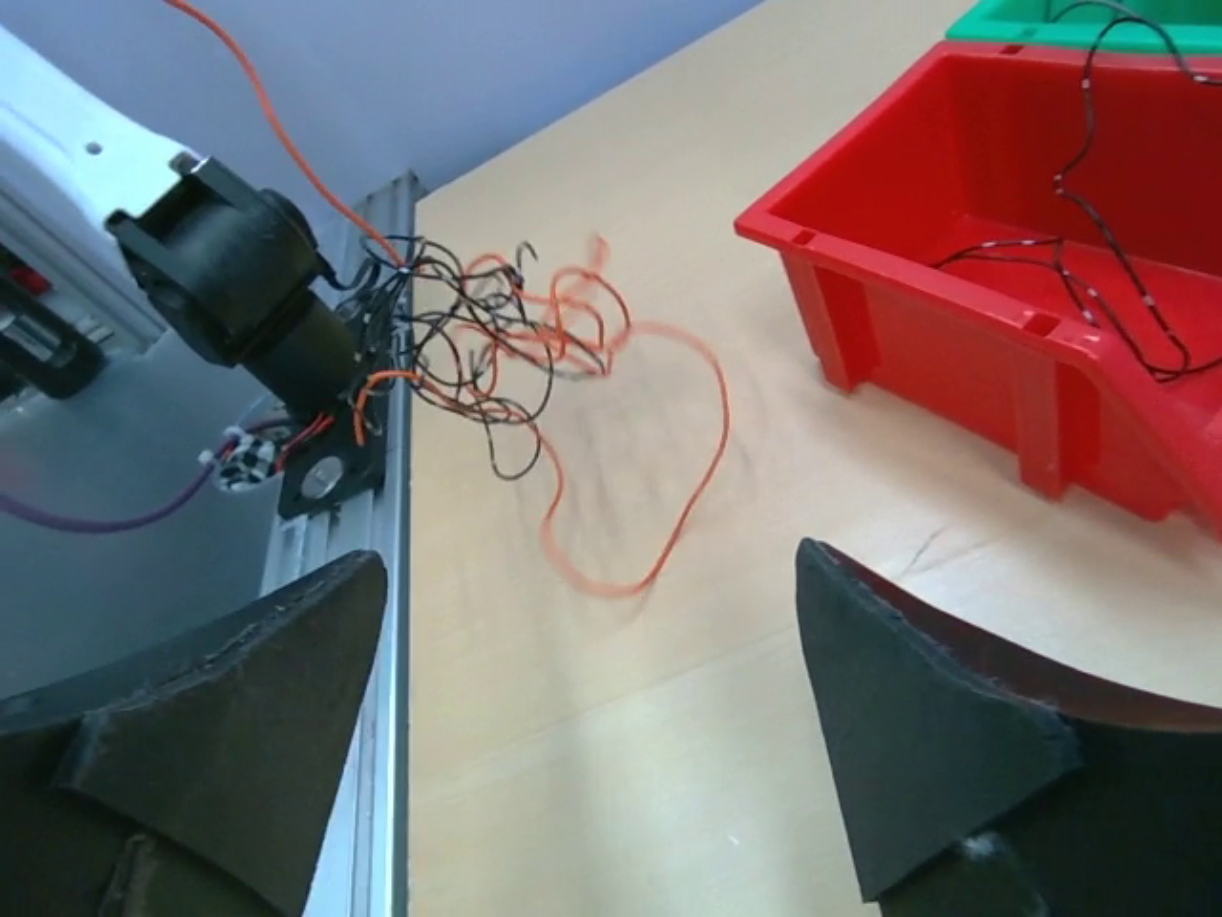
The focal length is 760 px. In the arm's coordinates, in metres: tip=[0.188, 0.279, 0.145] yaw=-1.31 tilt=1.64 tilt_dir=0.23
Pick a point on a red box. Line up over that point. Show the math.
Red box: at (944, 167)
Spot straight below the gripper: (761, 784)
Offset right in the image ≈ 0.123 m
Offset up in the image ≈ 0.212 m
Image right, in the arm's axes = (cos(yaw), sin(yaw)) = (cos(-1.31), sin(-1.31)) = (0.258, -0.966)
Image up, in the arm's axes = (-sin(yaw), cos(yaw)) = (0.966, 0.258)
Move = offset right × image right + offset up × image up = 0.123 × (0.258, -0.966) + 0.212 × (0.966, 0.258) = (0.237, -0.064) m
Target = tip + move = (0.188, 0.279) + (0.237, -0.064) = (0.425, 0.215) m
Distance to move = √(0.237² + (-0.064)²) = 0.245 m
Lined up before moving (within 0.02 m)? 0.245 ≥ 0.02, so no
